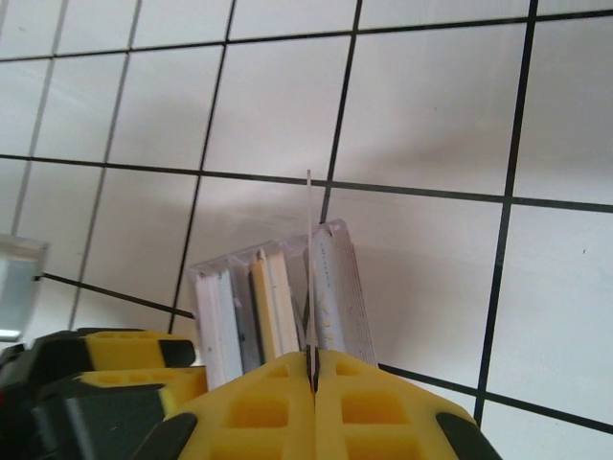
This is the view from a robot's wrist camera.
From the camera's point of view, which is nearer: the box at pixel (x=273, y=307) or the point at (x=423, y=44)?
Should be the box at pixel (x=273, y=307).
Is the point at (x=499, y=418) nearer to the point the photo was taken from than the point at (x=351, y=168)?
Yes
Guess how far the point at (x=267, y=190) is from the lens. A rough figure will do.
Its depth is about 25 cm.
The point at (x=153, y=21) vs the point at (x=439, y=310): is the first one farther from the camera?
Yes
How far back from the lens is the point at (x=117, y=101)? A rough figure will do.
Approximately 32 cm.
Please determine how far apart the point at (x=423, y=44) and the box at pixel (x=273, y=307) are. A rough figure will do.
Roughly 18 cm.
